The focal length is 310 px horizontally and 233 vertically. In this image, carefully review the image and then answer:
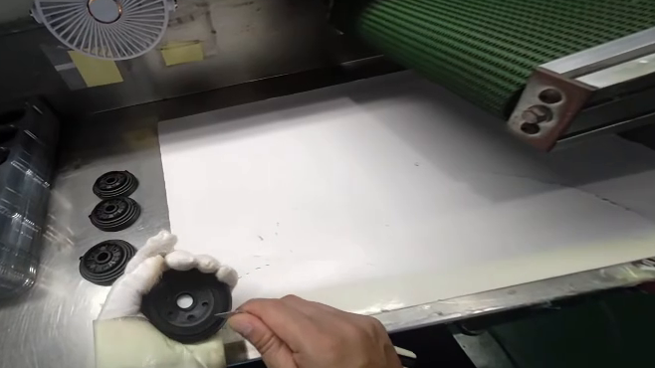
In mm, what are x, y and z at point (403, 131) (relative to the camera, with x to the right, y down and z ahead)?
(100, -101, 509)

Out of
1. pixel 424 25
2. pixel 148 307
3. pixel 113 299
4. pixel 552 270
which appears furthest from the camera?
pixel 552 270

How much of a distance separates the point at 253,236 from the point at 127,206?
0.17 m

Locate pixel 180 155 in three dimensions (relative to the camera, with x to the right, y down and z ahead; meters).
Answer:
(-0.221, -0.057, 0.439)

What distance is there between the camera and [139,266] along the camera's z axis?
198 millimetres

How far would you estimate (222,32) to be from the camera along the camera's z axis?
0.49m

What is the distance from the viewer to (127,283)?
0.18m

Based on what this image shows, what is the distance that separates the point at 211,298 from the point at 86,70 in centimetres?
53.2

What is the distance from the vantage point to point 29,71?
400 millimetres

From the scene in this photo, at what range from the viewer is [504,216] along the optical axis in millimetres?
412

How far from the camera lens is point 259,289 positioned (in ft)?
1.01

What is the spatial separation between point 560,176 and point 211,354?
443mm

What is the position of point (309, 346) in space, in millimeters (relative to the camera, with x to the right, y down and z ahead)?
(-13, 122, 195)

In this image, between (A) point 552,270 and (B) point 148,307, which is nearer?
(B) point 148,307

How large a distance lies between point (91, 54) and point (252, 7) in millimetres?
298

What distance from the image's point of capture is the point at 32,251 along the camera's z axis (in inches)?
11.11

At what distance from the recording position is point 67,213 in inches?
15.24

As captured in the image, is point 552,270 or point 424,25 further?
point 552,270

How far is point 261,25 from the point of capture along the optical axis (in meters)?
0.53

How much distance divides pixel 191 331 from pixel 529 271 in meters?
0.31

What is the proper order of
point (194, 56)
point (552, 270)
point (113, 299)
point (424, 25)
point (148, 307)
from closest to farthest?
point (113, 299) → point (148, 307) → point (424, 25) → point (552, 270) → point (194, 56)

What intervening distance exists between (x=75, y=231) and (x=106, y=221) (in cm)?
12.7
